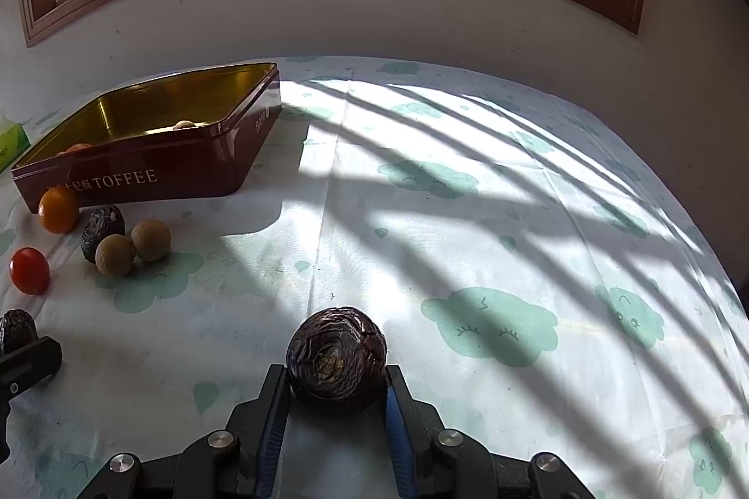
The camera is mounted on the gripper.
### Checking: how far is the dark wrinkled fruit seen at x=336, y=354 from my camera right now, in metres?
0.11 m

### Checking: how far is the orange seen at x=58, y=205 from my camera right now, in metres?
0.18 m

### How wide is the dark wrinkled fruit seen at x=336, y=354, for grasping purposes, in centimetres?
3 cm

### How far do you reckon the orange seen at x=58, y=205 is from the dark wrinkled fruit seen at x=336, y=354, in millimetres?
226 mm

